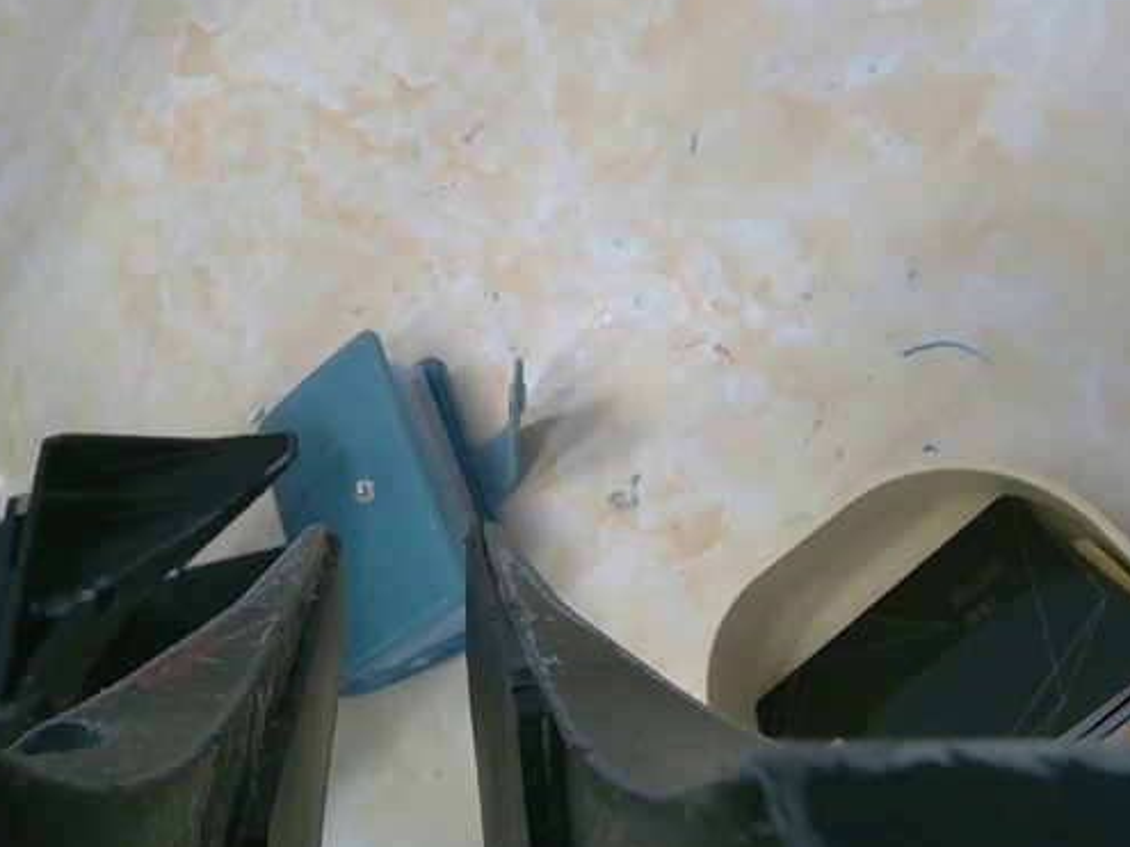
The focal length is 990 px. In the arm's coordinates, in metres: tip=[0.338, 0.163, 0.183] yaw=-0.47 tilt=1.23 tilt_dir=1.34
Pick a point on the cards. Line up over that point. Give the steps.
Cards: at (991, 642)
Going straight down, the gripper lands at: (737, 616)
Error right in the picture ≈ 0.066 m
Error up in the picture ≈ -0.010 m
Picture right, in the arm's axes = (cos(yaw), sin(yaw)) = (cos(-0.47), sin(-0.47)) = (0.892, -0.453)
Picture up, in the arm's axes = (-sin(yaw), cos(yaw)) = (0.453, 0.892)
Move = error right × picture right + error up × picture up = 0.066 × (0.892, -0.453) + (-0.010) × (0.453, 0.892) = (0.054, -0.039) m
New position = tip + move = (0.338, 0.163) + (0.054, -0.039) = (0.392, 0.124) m
Length of the move = √(0.054² + (-0.039)²) = 0.067 m
Already lined up (within 0.02 m)? 0.067 ≥ 0.02, so no
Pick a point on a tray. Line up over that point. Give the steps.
Tray: at (832, 562)
Going straight down, the gripper lands at: (737, 616)
Error right in the picture ≈ 0.033 m
Error up in the picture ≈ 0.010 m
Picture right, in the arm's axes = (cos(yaw), sin(yaw)) = (cos(-0.47), sin(-0.47)) = (0.892, -0.453)
Picture up, in the arm's axes = (-sin(yaw), cos(yaw)) = (0.453, 0.892)
Move = error right × picture right + error up × picture up = 0.033 × (0.892, -0.453) + 0.010 × (0.453, 0.892) = (0.034, -0.006) m
New position = tip + move = (0.338, 0.163) + (0.034, -0.006) = (0.372, 0.157) m
Length of the move = √(0.034² + (-0.006)²) = 0.035 m
Already lined up (within 0.02 m)? 0.035 ≥ 0.02, so no
